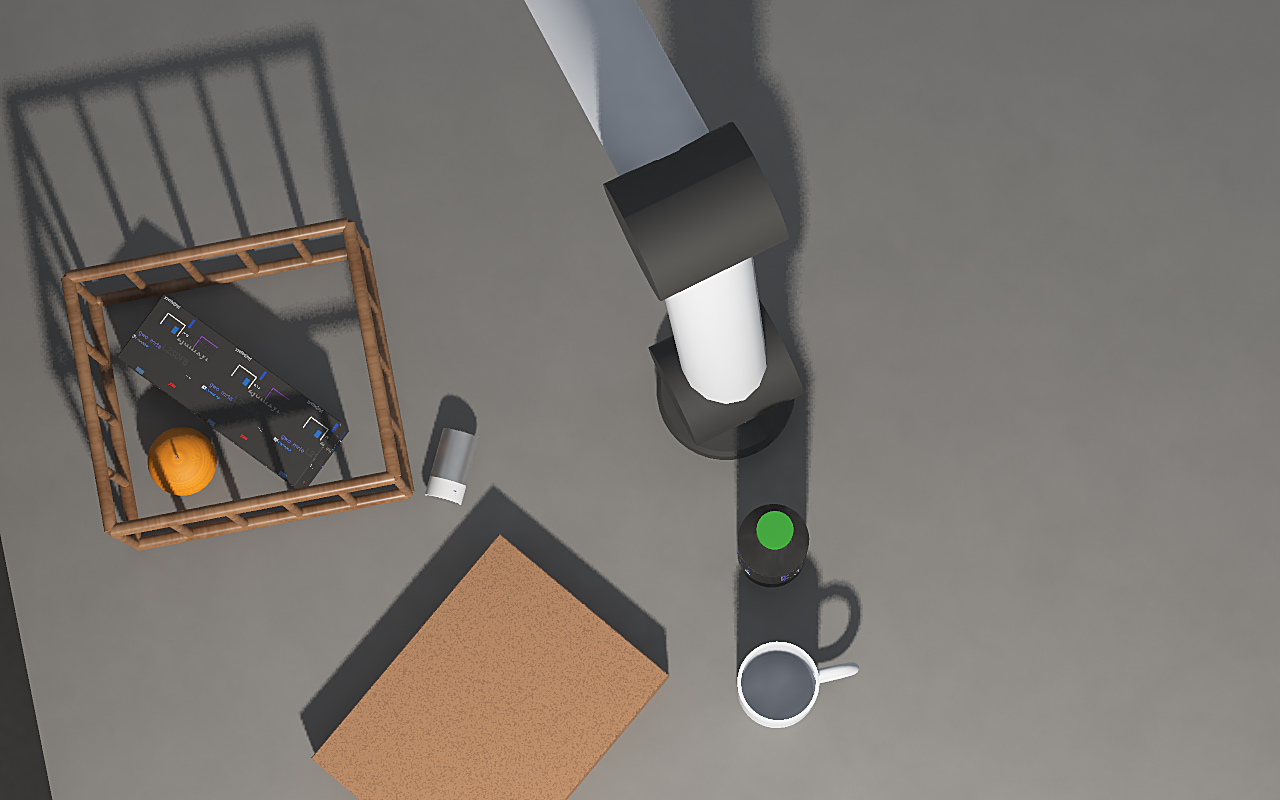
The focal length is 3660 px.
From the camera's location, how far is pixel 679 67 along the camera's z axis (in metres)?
3.265

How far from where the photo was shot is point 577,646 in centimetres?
315.4

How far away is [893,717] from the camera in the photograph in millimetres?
3188

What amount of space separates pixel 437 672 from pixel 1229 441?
2.368 feet

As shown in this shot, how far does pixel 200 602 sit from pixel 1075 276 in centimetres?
82.2

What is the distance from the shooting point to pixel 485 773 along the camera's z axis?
314.2 centimetres

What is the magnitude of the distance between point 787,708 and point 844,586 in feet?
0.387

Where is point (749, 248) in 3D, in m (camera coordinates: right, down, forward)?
(0.077, -0.106, 2.561)

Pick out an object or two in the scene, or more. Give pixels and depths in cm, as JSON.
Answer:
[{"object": "bottle", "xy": [772, 545], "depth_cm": 297.8}, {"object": "box", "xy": [233, 393], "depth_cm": 317.1}]

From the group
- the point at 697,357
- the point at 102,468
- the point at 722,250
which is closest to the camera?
the point at 722,250

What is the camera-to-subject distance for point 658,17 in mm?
3271

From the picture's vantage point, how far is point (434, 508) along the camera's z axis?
322.0 centimetres

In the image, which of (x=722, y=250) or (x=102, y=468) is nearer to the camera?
(x=722, y=250)

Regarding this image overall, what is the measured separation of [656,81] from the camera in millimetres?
2598

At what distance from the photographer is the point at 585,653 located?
315.3 centimetres

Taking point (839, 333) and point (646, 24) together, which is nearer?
point (646, 24)

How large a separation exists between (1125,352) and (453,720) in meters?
0.672

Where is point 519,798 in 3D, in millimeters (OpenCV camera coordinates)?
(-103, 342, 3139)
